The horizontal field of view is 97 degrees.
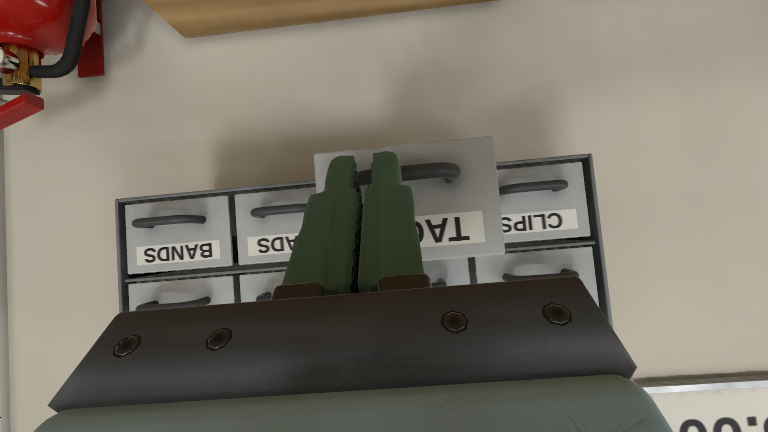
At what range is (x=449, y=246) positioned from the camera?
0.641 feet

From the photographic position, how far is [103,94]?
52.2 centimetres

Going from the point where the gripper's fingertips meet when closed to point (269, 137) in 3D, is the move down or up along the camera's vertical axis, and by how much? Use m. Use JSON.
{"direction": "up", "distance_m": 0.100}

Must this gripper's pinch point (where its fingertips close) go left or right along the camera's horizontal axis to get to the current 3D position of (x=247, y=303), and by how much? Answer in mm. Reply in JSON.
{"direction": "left", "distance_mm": 21}

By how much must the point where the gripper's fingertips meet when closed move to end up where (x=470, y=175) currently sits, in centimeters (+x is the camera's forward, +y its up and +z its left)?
(4.4, 0.8, -5.7)

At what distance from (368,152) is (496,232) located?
8.7cm

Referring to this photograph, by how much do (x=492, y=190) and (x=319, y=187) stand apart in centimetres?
10.0

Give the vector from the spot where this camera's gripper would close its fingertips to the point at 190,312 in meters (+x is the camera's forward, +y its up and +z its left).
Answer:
(-0.083, -0.035, 0.032)

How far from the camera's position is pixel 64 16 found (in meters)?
0.420

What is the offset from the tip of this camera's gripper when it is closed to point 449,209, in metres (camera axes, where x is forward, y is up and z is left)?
(0.044, -0.012, -0.045)

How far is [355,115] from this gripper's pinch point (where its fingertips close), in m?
0.369

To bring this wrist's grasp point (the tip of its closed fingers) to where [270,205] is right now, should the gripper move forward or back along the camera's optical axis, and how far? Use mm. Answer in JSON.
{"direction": "forward", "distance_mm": 177}

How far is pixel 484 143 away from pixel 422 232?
0.063 m

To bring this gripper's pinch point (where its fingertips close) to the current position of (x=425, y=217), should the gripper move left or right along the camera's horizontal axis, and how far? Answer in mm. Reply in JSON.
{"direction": "right", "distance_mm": 31}

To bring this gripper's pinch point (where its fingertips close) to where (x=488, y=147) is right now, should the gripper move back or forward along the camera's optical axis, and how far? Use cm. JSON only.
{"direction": "forward", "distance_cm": 4.4}

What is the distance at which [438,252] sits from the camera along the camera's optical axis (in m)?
0.196

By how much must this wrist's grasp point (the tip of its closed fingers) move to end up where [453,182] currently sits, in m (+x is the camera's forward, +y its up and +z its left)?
(0.041, 0.004, -0.047)

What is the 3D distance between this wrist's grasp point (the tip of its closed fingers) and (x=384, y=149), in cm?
5.4

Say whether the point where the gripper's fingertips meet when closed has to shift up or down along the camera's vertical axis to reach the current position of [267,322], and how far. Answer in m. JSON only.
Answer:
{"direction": "down", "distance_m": 0.035}

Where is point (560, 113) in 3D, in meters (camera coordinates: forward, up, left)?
(0.478, 0.143, -0.247)
